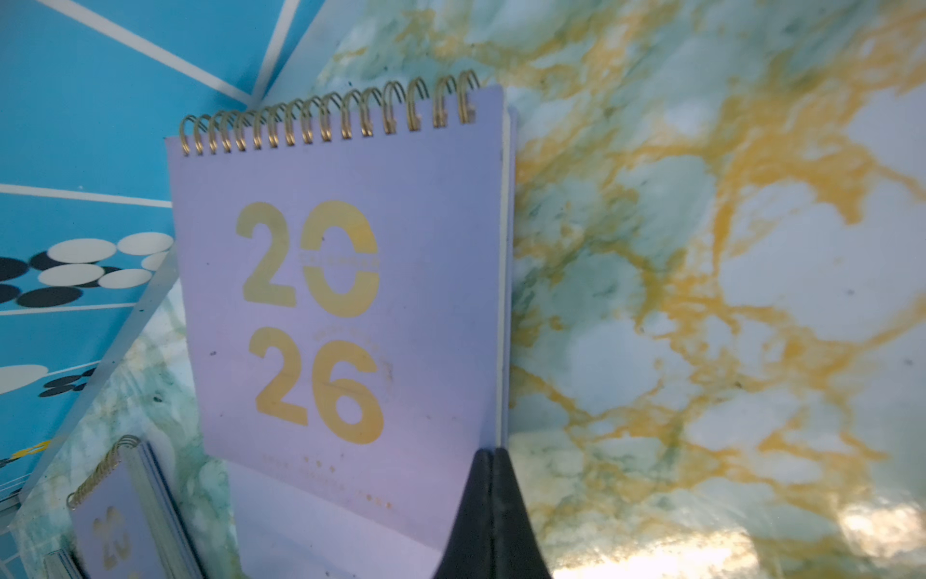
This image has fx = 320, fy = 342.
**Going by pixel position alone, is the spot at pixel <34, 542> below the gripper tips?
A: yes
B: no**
A: yes

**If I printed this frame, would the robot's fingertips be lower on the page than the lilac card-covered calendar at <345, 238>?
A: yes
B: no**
A: yes

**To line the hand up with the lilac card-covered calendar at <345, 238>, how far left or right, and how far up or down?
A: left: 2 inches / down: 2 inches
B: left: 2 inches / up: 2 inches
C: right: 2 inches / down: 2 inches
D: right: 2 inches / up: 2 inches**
B: left: 2 inches / up: 2 inches

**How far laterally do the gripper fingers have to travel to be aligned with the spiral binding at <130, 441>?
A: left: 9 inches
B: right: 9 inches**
A: left: 9 inches

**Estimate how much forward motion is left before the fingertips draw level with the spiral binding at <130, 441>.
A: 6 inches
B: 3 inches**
B: 3 inches

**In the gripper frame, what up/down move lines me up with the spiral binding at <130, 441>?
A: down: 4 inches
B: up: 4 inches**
A: down: 4 inches

